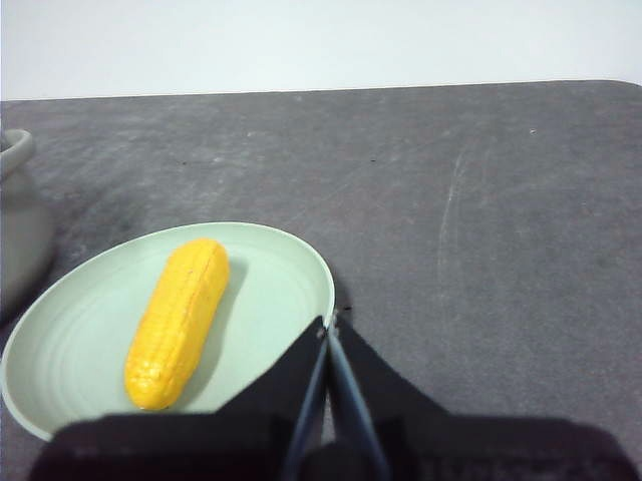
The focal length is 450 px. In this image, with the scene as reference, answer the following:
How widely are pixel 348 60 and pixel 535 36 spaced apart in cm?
28.1

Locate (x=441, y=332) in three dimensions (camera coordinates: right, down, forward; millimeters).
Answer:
(72, 60, 289)

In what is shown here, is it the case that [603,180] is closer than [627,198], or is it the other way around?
[627,198]

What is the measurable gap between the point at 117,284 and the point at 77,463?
0.316 meters

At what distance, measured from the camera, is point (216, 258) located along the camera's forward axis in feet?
1.032

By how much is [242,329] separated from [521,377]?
0.564ft

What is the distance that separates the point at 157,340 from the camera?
0.809 ft

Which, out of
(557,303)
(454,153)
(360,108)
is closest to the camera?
(557,303)

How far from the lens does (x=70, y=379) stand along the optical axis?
273 mm

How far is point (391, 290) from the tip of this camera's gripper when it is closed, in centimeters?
19.9

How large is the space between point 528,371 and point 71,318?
0.295 m

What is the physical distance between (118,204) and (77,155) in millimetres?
175

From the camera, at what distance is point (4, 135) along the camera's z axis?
30.3cm

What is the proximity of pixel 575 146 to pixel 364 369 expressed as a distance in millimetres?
503

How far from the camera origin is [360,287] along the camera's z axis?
332 mm

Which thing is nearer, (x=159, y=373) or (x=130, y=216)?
(x=159, y=373)

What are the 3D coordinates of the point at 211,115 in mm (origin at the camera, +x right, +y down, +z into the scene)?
(-179, -188, 689)

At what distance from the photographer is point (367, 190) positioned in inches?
17.91

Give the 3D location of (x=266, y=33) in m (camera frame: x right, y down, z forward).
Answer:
(-0.099, -0.325, 0.717)

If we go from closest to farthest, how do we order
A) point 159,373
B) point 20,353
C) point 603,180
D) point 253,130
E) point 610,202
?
point 159,373
point 20,353
point 610,202
point 603,180
point 253,130

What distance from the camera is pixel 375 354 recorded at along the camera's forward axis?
0.344ft

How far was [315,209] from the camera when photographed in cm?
43.1

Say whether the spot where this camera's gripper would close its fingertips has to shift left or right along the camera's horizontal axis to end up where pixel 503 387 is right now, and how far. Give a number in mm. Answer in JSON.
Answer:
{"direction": "right", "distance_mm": 97}

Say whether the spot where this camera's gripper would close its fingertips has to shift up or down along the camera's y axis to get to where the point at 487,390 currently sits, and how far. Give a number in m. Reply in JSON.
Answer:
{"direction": "down", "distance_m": 0.058}

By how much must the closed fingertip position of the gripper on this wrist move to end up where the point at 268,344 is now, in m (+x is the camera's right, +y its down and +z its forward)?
(-0.038, 0.041, 0.151)

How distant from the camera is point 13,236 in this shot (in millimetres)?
301
